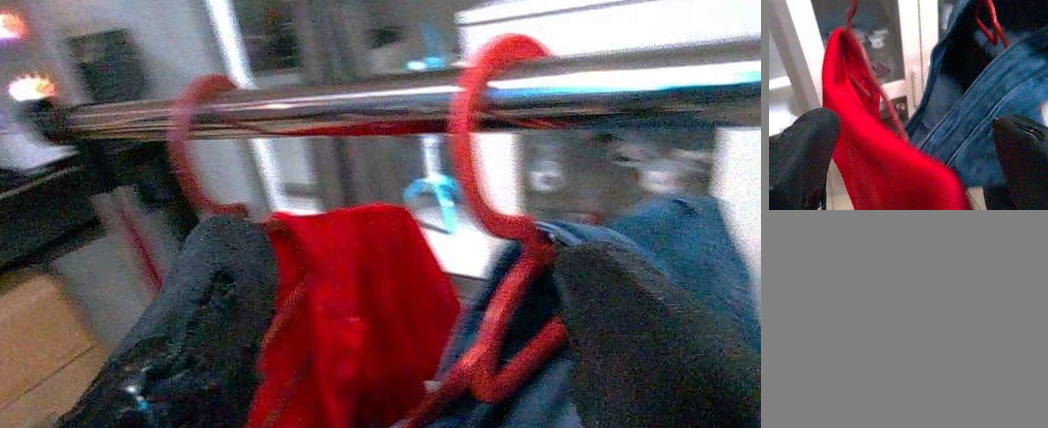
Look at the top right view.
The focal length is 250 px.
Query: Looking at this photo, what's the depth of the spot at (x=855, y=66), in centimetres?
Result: 23.0
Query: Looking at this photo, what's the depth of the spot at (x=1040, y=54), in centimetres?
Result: 21.0
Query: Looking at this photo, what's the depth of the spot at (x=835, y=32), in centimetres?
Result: 22.0
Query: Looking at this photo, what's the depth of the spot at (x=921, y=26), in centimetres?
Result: 78.1
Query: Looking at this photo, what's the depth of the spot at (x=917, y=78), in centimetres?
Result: 87.4
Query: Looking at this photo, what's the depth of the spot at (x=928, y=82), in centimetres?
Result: 30.0
